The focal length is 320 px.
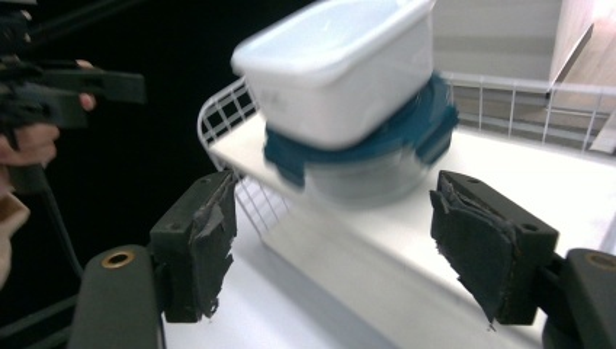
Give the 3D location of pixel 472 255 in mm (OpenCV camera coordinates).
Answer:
(43, 21, 81)

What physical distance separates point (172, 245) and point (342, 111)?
5.75 inches

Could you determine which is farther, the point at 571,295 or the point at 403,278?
the point at 403,278

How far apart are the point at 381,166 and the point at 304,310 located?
0.914 feet

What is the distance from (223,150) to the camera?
393 mm

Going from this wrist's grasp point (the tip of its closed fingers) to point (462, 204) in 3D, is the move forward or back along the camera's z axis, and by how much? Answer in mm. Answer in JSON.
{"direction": "back", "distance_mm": 29}

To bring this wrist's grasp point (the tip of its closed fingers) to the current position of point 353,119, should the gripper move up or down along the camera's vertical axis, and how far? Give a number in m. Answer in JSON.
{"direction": "up", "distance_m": 0.041}

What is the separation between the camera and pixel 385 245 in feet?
0.753

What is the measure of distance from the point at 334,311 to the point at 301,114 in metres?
0.303

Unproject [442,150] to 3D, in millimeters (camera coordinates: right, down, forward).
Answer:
(95, -17, 222)

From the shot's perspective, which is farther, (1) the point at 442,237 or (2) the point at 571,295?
(1) the point at 442,237

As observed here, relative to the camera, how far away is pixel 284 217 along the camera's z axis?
55.1 centimetres

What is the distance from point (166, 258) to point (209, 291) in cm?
1.5

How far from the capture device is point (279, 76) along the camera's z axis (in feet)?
0.643

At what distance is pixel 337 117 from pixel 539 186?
0.545 ft

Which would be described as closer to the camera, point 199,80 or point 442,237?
point 442,237

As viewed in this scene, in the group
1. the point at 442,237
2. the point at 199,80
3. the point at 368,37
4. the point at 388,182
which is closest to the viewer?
the point at 442,237

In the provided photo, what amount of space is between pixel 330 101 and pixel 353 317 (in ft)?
1.020

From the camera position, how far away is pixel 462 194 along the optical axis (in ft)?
0.283

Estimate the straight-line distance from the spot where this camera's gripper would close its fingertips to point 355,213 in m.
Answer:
0.151

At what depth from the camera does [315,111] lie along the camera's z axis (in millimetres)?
196

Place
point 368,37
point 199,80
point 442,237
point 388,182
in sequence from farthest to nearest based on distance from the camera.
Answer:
1. point 199,80
2. point 388,182
3. point 368,37
4. point 442,237

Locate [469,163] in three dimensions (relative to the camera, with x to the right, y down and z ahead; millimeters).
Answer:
(138, -9, 268)

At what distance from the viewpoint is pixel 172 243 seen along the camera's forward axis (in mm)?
67

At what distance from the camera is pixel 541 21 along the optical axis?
1.470 m

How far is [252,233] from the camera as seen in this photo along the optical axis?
0.564 m

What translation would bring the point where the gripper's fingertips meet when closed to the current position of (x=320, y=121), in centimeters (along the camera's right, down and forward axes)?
(-0.1, -4.0, 8.8)
